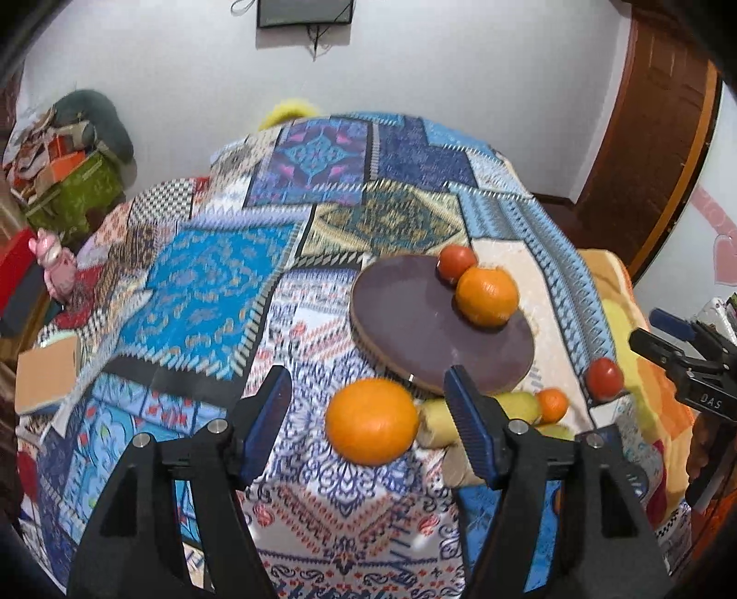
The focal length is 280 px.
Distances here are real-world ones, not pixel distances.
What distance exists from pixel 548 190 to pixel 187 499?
2.439 metres

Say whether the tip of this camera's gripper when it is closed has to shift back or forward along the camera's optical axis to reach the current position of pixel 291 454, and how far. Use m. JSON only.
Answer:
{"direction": "forward", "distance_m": 0.041}

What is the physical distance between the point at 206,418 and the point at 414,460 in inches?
6.33

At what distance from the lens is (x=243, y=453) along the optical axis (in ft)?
0.209

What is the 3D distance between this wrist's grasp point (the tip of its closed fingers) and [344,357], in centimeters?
11.6

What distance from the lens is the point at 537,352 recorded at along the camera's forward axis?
0.267 m

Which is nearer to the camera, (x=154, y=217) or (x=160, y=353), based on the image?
(x=160, y=353)

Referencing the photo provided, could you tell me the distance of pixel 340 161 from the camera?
1.550ft

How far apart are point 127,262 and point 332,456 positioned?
739 millimetres

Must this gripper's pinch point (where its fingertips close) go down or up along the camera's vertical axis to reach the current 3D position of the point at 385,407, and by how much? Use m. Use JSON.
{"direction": "down", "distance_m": 0.036}

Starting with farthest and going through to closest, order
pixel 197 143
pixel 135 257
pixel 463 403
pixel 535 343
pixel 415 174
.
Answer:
1. pixel 197 143
2. pixel 135 257
3. pixel 415 174
4. pixel 535 343
5. pixel 463 403

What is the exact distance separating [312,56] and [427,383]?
4.430 feet

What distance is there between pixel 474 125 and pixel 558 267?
4.514 ft

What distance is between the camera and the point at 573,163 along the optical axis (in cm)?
158.1

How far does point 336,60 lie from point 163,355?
4.349 ft

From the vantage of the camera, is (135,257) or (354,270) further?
(135,257)

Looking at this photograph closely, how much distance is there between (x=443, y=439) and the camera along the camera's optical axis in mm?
176

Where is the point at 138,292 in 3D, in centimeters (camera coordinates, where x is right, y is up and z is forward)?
(-36.2, 0.7, 33.4)

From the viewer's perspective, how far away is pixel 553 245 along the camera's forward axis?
1.218ft

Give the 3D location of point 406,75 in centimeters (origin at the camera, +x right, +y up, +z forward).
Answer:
(17.3, 105.9, 104.4)

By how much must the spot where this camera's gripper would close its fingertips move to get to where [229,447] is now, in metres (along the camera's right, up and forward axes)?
(-0.039, -0.008, -0.066)

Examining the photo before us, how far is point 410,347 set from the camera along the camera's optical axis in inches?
9.61

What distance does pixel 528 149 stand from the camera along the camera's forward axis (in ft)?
4.801

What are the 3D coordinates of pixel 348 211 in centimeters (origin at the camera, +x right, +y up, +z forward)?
(-3.1, 12.7, 40.8)

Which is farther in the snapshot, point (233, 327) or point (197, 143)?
point (197, 143)

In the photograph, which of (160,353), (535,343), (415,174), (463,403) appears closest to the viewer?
(463,403)

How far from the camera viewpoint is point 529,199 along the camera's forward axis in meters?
0.477
